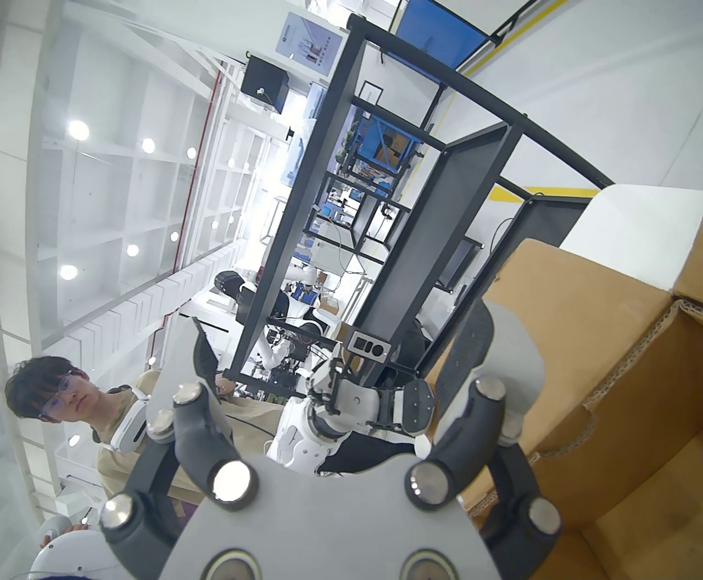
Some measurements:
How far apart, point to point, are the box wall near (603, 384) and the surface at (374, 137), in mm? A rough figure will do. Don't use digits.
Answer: Two thousand eight hundred eighty-five millimetres.
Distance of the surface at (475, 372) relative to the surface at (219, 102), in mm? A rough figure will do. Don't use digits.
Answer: Five thousand six hundred seventy-three millimetres.
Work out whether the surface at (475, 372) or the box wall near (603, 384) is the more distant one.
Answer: The box wall near (603, 384).
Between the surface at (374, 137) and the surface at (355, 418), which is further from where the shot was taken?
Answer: The surface at (374, 137).
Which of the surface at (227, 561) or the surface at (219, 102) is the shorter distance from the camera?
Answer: The surface at (227, 561).
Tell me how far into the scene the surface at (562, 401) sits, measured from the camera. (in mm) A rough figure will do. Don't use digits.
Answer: One hundred eighty-three millimetres.
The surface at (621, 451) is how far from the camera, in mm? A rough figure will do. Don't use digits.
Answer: One hundred ninety-two millimetres.
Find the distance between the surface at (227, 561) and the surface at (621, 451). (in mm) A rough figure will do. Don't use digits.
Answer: Two hundred ninety-three millimetres.
